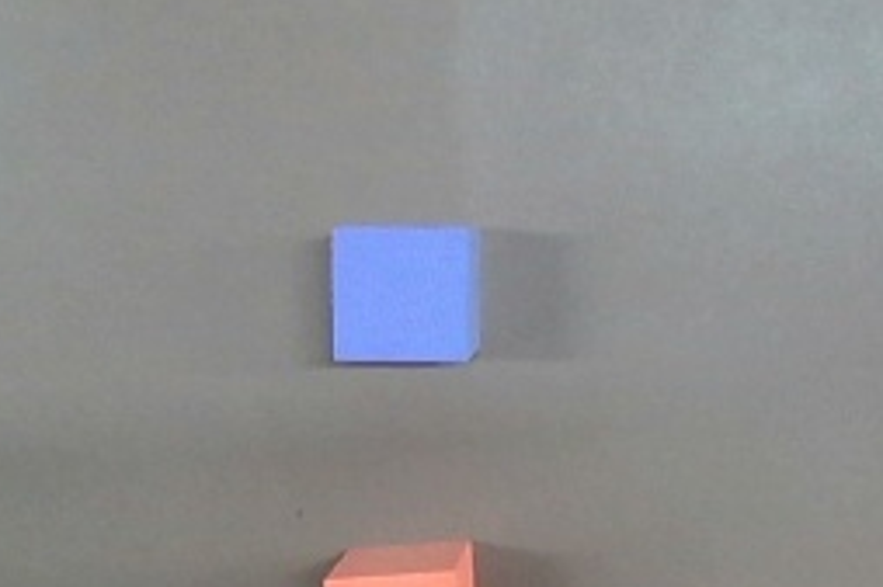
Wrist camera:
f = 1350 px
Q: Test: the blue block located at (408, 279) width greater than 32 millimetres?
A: yes
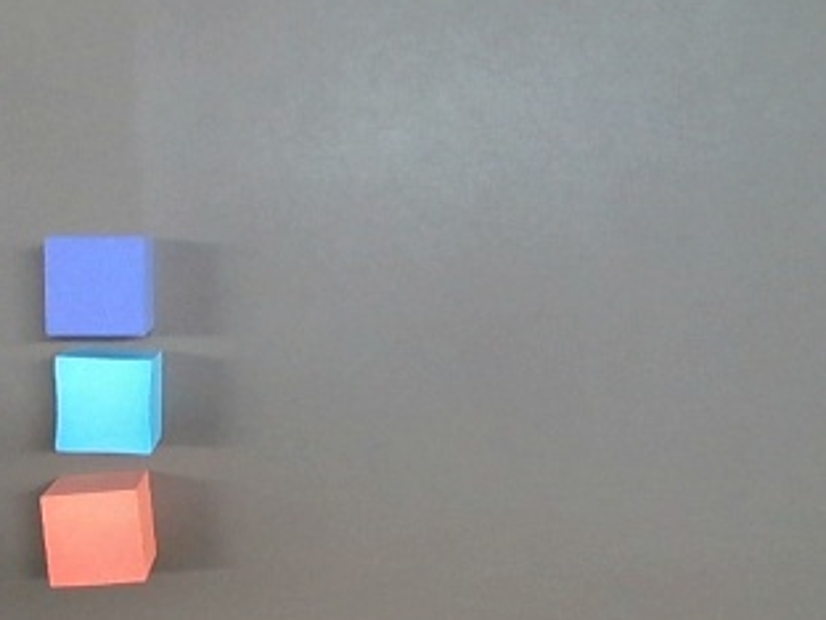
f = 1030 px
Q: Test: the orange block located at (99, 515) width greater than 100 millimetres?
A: no
